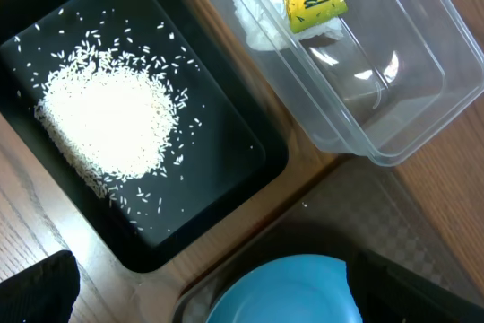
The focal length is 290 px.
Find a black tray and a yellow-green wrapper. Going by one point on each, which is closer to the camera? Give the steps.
Black tray: at (236, 157), depth ≈ 30.9 cm
Yellow-green wrapper: at (309, 13), depth ≈ 27.8 cm
Depths: 27.8 < 30.9
Answer: yellow-green wrapper
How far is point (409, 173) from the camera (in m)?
0.34
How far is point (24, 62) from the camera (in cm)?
28.0
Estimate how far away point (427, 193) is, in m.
0.34
